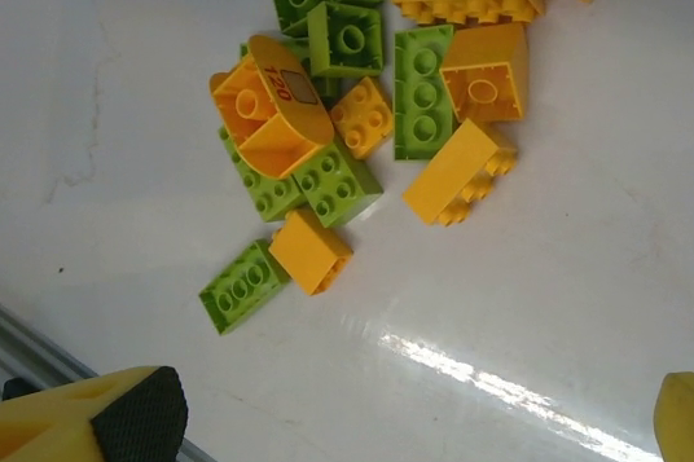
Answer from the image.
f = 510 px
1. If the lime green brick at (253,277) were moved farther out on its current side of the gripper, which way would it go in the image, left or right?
left
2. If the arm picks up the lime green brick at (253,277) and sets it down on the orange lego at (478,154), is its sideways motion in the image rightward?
yes
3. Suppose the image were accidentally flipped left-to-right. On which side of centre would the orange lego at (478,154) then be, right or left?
left
